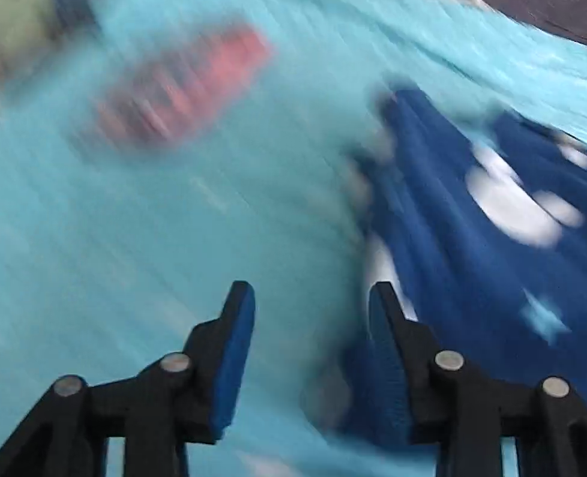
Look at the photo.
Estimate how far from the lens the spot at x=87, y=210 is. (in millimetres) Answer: 331
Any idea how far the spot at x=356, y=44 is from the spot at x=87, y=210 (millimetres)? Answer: 575
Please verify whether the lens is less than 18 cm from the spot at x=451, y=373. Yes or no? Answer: Yes.
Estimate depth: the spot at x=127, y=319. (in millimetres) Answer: 223
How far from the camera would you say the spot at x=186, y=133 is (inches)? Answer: 15.8
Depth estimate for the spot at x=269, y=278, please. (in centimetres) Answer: 23.2
